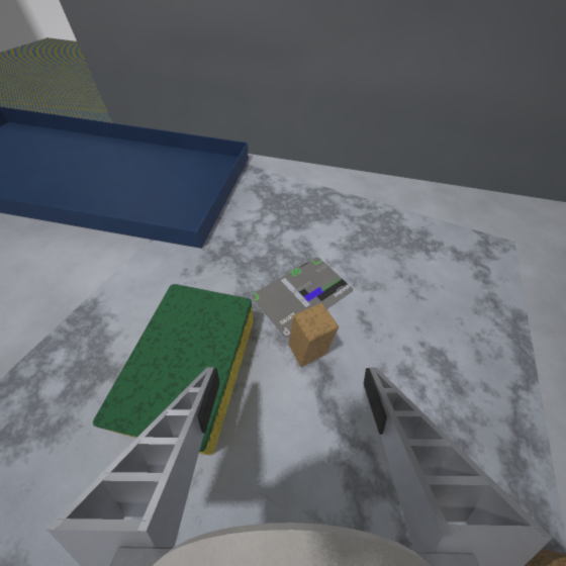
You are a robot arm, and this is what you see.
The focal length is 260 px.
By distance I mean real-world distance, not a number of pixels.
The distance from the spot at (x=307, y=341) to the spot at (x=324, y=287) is 10 cm.
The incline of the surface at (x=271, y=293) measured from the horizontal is 0 deg.
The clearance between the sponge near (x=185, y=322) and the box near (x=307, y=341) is 3 cm.
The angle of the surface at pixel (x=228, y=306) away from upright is 90 deg.
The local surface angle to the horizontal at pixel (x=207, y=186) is 0 deg.
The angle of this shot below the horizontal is 53 deg.
